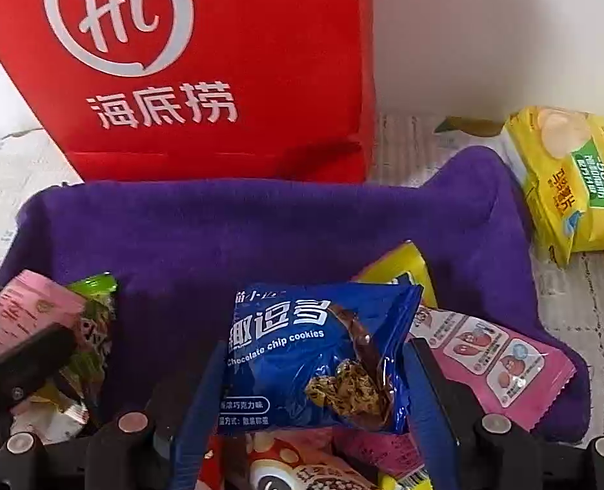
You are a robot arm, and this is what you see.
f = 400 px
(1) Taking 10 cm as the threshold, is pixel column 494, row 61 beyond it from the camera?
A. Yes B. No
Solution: A
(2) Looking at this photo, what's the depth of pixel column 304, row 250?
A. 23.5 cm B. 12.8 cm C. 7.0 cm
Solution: A
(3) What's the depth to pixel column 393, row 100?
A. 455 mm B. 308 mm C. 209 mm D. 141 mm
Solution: B
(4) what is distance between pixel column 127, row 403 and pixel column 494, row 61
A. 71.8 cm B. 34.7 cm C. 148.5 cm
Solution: B
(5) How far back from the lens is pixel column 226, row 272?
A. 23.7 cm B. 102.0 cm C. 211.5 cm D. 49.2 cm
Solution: A
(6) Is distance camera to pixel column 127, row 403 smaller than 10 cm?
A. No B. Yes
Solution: A
